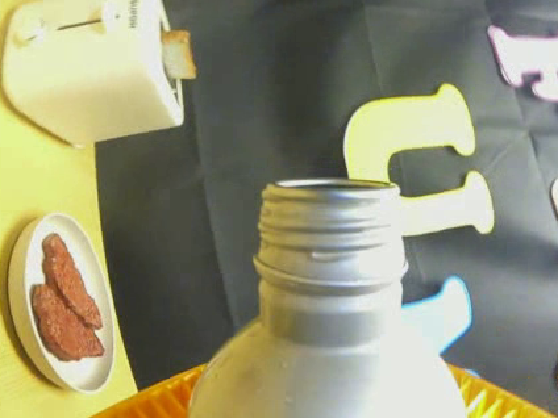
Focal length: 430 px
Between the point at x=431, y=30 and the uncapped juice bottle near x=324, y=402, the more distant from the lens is the point at x=431, y=30.
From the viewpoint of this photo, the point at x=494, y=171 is 82.3 centimeters away.
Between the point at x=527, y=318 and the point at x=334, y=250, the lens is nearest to the point at x=334, y=250.
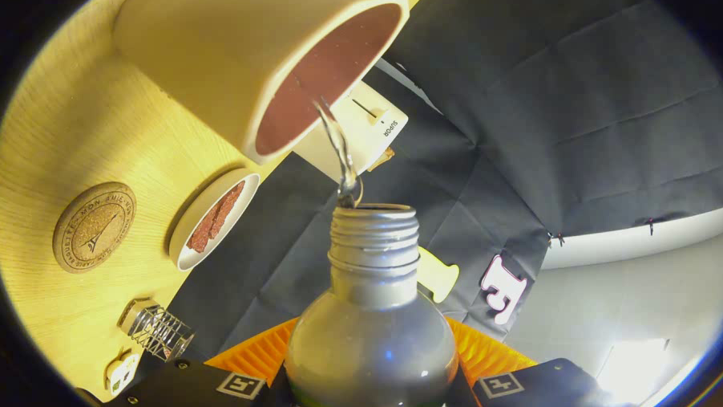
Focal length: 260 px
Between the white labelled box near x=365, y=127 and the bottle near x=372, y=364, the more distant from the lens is the white labelled box.
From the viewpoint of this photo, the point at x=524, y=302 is 107.9 centimeters away.
